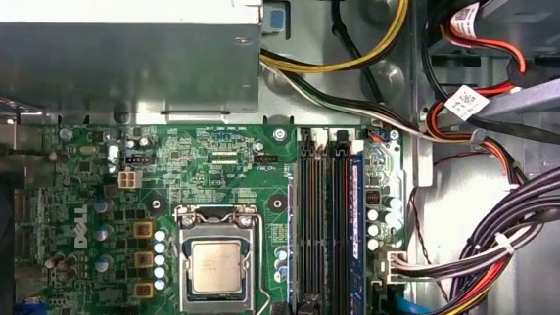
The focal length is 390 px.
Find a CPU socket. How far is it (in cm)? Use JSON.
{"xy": [219, 235], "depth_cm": 23.6}
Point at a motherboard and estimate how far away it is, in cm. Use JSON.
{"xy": [167, 235], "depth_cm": 23.9}
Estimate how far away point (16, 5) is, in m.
0.10
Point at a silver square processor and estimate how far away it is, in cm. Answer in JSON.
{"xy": [215, 259], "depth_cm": 23.5}
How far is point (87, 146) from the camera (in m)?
0.24
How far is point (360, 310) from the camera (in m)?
0.22
